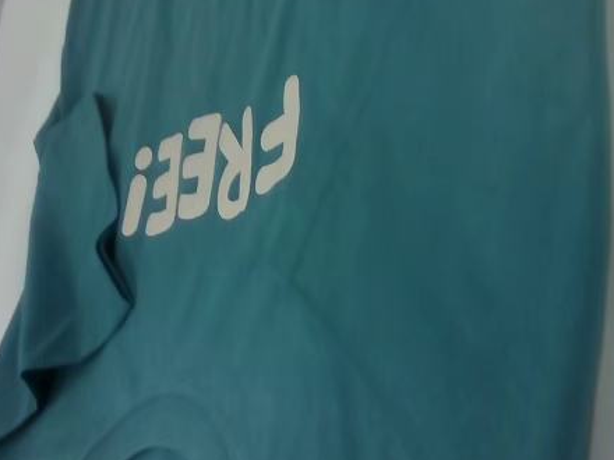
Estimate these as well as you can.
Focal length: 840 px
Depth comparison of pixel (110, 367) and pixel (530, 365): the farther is pixel (110, 367).
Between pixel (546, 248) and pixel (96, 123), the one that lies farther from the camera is pixel (96, 123).
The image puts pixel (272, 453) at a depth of 0.320 m.
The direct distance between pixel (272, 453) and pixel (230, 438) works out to 0.035 m.
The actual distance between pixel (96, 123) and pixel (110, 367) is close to 0.169 m.
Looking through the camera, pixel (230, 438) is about 0.349 m away.
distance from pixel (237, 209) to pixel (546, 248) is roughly 0.182 m
